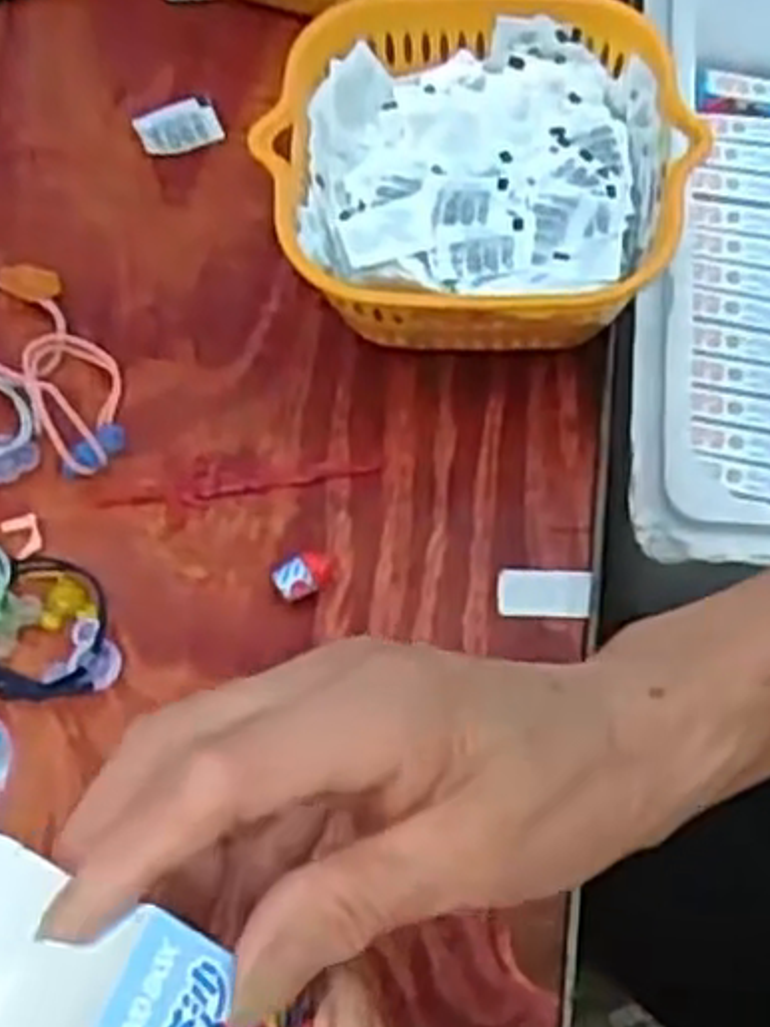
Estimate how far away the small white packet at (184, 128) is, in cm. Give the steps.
Edges: (139, 144), (218, 115)
Physical size ~ 3.4 cm
Size in pixels = sqrt((218 - 139)**2 + (144 - 115)**2) = 84 px
Focal length ~ 1310 px
Depth = focal length * physical size / size in pixels = 1310 * 3.4 / 84 = 53.0 cm
